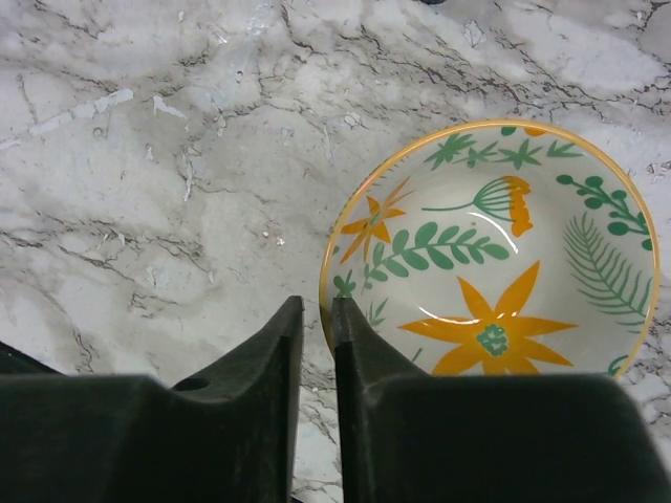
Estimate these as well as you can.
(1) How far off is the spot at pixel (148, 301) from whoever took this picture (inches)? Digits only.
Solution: 9.3
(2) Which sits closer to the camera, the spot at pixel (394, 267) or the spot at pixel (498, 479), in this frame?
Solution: spot at pixel (498, 479)
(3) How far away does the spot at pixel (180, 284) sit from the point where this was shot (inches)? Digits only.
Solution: 9.1
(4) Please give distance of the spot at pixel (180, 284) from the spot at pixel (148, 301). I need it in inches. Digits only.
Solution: 0.9
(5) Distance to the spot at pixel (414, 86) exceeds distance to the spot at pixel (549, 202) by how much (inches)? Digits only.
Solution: 1.3
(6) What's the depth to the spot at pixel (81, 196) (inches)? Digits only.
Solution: 8.9
